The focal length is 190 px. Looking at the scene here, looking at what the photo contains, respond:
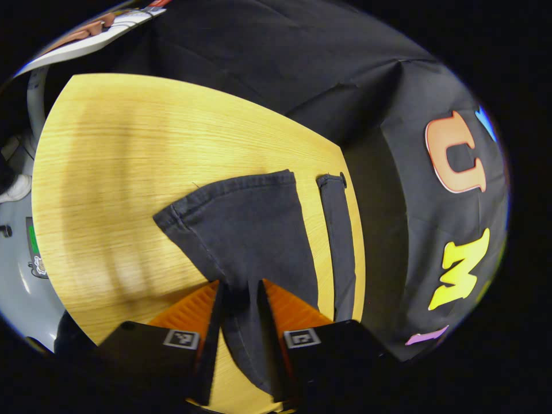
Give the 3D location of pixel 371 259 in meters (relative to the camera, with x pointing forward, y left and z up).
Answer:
(0.624, -0.383, -0.221)

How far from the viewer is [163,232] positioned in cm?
11.0

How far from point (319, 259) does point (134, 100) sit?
341 mm

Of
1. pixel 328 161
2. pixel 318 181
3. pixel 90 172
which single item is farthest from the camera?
pixel 328 161

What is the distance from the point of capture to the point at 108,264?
73 millimetres

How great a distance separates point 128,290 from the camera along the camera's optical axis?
7.8 cm

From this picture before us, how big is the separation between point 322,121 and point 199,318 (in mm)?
740

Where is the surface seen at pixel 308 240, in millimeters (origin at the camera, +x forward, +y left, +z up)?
(269, -50, -55)

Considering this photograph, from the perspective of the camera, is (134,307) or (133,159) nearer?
(134,307)

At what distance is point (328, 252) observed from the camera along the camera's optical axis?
32.1 cm

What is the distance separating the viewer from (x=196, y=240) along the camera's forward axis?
0.125m

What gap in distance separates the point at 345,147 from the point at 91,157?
2.330ft

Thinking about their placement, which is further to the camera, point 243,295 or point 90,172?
point 243,295

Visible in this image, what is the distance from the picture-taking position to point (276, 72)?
0.460m

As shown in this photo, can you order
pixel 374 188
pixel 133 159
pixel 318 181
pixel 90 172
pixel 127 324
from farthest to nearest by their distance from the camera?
pixel 374 188, pixel 318 181, pixel 133 159, pixel 90 172, pixel 127 324

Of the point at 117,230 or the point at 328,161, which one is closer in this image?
the point at 117,230

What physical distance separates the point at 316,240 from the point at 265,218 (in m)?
0.134

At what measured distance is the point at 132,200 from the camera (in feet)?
0.315

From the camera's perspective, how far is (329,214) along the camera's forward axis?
0.342 metres

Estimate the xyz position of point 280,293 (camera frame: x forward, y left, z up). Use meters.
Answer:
(0.119, -0.006, -0.070)

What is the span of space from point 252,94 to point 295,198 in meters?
0.553

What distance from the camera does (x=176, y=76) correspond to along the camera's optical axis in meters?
0.419

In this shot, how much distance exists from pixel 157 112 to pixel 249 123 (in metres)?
0.128
